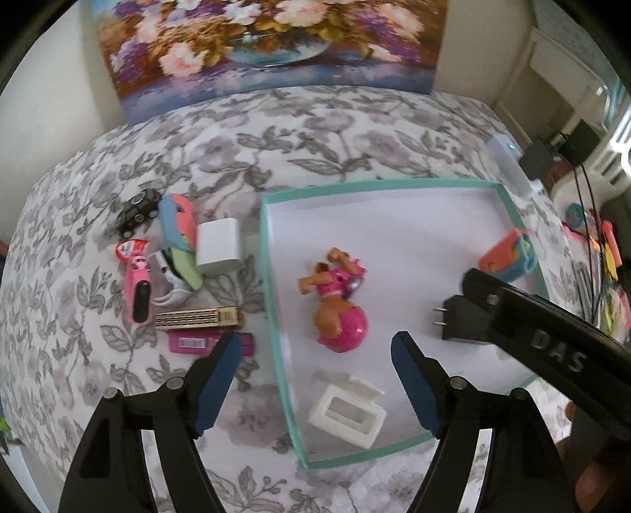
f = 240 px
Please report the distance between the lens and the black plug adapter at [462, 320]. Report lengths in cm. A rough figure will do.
17 centimetres

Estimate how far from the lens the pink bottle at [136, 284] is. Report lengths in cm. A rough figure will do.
17 centimetres

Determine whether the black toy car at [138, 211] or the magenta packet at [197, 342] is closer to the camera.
the magenta packet

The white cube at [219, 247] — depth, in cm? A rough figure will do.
20 centimetres

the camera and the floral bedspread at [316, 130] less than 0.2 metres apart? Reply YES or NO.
NO

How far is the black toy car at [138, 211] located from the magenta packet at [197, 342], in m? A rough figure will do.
0.17 metres

